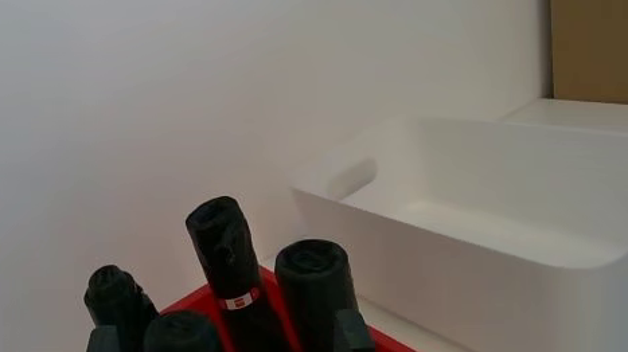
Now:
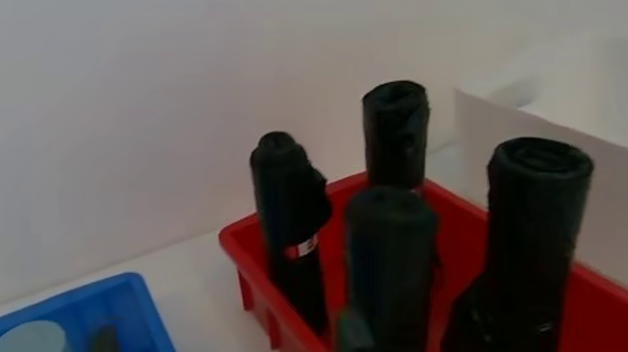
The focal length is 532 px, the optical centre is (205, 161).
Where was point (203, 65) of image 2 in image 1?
[61, 203]
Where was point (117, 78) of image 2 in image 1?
out of view
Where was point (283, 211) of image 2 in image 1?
[121, 339]
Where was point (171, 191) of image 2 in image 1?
[52, 324]
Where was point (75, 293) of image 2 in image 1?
out of view
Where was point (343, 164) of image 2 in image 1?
hidden
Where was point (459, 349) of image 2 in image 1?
out of view
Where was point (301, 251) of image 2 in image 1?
out of view
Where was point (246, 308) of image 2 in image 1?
out of view
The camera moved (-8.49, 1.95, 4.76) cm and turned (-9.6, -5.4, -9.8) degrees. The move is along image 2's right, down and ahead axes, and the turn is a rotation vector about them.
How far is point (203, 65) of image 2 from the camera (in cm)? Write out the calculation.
In image 1: (61, 203)
Lens distortion: small
Corrected for the turn = (61, 203) rotated by (9.6, 5.4, 9.8) degrees = (116, 94)
Parallax in x = 116 - 203 = -87 px
Pixels from centre = 116 - 205 = -89 px
Depth = (focal length * move right - pixels from centre * move ahead) / parallax = (532 * (-8.49) - (-89) * 4.76) / (-87) = (-4516.68 - (-423.64)) / (-87) = -4093.04 / (-87) = 47.0 cm
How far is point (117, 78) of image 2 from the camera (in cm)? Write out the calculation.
In image 1: out of view, so can't triangulate
Depth ~ 44.0 cm
